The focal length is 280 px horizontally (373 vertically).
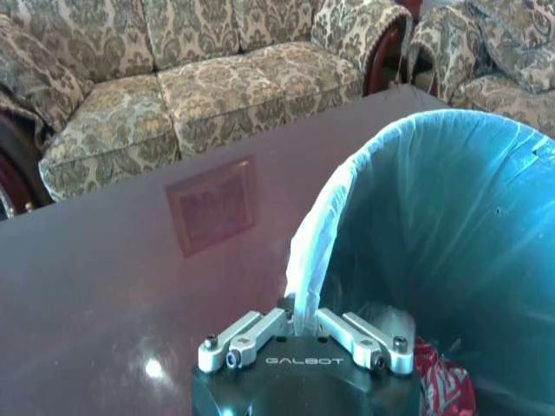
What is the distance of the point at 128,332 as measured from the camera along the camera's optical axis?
0.551 metres

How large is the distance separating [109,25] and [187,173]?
102.1 centimetres

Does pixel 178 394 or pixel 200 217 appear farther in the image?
pixel 200 217

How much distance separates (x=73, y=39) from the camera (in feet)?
4.600

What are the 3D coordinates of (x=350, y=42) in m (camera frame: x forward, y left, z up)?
(1.663, -0.410, 0.748)

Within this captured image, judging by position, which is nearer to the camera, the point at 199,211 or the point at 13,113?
the point at 199,211

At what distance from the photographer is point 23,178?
1102 millimetres

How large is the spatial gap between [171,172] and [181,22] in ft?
3.310

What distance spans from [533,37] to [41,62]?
2229 millimetres

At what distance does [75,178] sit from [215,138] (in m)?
0.580

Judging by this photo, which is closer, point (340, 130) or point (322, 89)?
point (340, 130)

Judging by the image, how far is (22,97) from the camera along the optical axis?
3.599 ft

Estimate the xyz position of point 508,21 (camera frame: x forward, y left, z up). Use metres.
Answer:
(1.399, -1.132, 0.708)

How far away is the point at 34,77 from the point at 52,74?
0.091m

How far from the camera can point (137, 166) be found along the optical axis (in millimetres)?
1214

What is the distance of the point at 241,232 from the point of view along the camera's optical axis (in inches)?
28.53

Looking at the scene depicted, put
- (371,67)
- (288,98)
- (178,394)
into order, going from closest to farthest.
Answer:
1. (178,394)
2. (288,98)
3. (371,67)

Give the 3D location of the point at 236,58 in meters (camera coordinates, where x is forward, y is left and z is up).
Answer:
(1.685, 0.268, 0.683)

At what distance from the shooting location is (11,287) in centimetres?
63.5

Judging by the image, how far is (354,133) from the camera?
104.3cm

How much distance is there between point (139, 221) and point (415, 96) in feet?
3.799

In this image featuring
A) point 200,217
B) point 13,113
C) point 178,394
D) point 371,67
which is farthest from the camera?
point 371,67

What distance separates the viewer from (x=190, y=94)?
1368 millimetres
